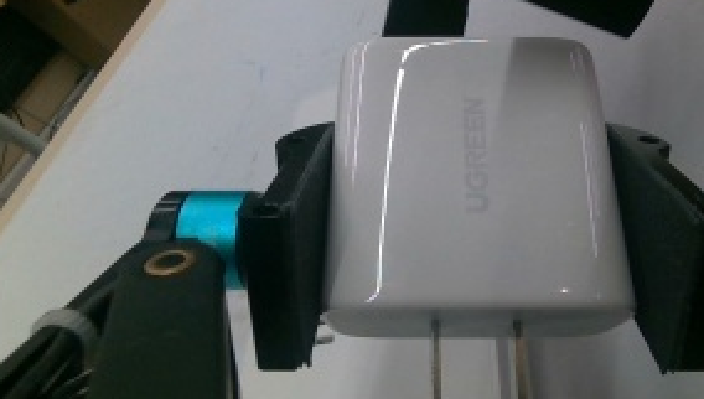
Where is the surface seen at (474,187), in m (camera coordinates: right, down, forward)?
(0.018, -0.002, 0.077)

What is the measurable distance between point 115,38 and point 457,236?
2687 mm

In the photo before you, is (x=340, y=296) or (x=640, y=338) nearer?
(x=340, y=296)

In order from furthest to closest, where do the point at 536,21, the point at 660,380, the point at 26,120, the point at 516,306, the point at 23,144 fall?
the point at 26,120, the point at 23,144, the point at 536,21, the point at 660,380, the point at 516,306

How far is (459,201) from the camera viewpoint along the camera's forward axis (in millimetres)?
76

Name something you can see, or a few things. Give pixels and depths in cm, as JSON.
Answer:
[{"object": "white charger", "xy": [477, 187], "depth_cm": 7.7}]

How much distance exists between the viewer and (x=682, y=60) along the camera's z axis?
0.610 feet

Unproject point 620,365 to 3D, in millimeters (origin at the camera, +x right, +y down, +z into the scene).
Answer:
(76, 47, 147)

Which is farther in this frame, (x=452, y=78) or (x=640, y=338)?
(x=640, y=338)

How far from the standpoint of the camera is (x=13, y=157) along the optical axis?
2.27m

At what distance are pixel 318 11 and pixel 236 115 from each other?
9.0cm

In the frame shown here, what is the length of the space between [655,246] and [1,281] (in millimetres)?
406

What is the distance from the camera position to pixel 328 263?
76 mm

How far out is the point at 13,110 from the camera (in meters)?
2.40

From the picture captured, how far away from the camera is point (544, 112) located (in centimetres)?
8.1

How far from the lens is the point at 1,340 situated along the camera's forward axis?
0.33m

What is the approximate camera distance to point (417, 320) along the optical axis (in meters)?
0.07

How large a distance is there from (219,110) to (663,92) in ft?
0.85
